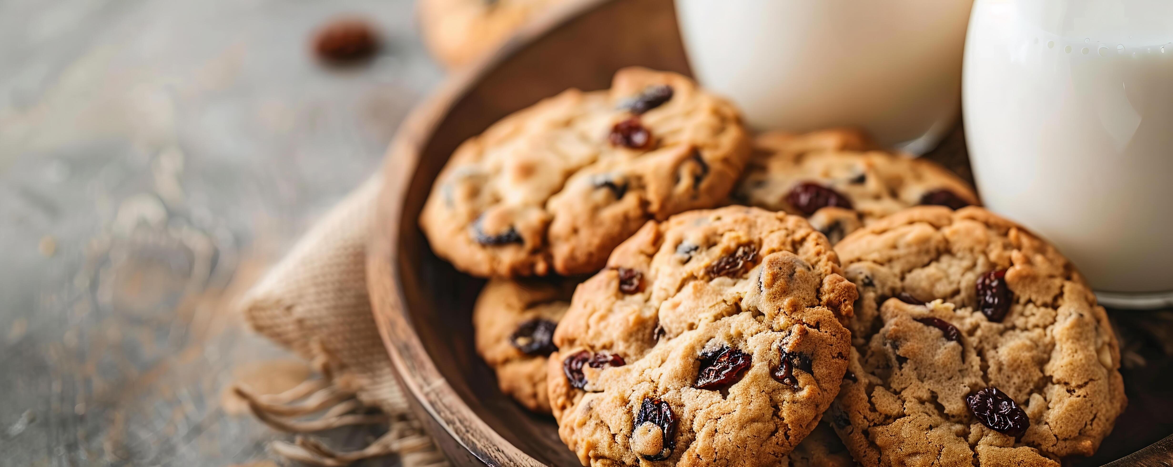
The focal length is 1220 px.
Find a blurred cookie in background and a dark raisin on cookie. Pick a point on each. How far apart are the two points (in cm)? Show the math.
Blurred cookie in background: at (842, 180), depth ~ 30.1 cm
Dark raisin on cookie: at (815, 197), depth ~ 29.1 cm
Gap across the image ~ 1.0 cm
Depth gap = 30.1 - 29.1 = 1.0 cm
Distance = sqrt(gap across the image**2 + depth gap**2) = sqrt(1.0**2 + 1.0**2) = 1.4 cm
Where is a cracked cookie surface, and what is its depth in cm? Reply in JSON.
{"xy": [582, 176], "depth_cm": 29.7}
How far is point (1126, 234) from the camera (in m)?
0.27
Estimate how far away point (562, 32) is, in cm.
37.4
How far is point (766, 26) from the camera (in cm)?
31.3
